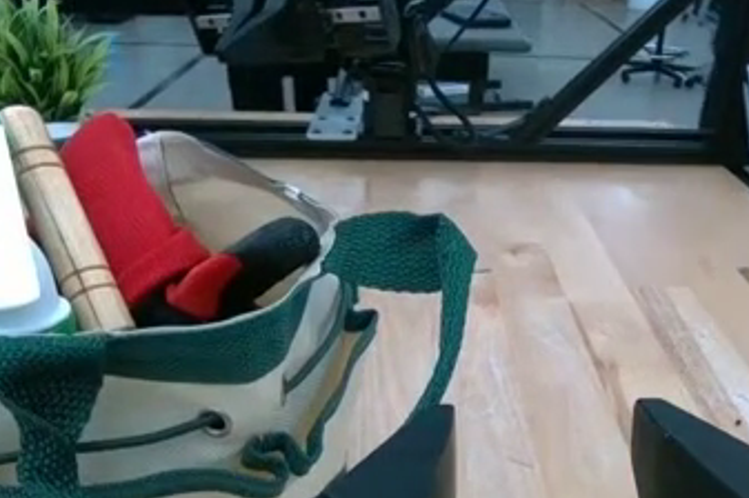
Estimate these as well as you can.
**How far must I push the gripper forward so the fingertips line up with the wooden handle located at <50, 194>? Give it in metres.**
roughly 0.139 meters

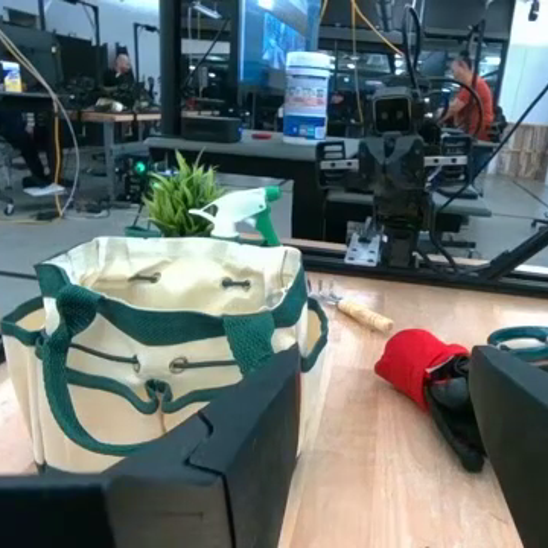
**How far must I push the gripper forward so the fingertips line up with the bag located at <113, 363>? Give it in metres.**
roughly 0.107 meters

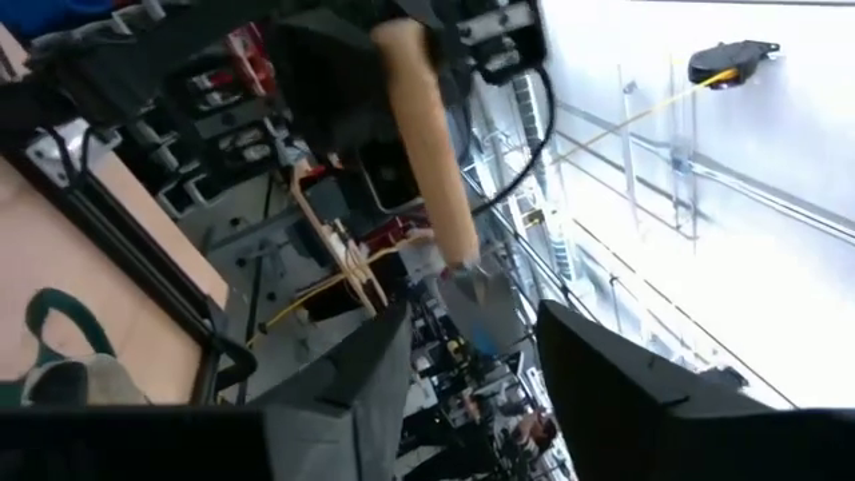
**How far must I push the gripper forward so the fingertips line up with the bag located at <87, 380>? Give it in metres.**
roughly 0.116 meters

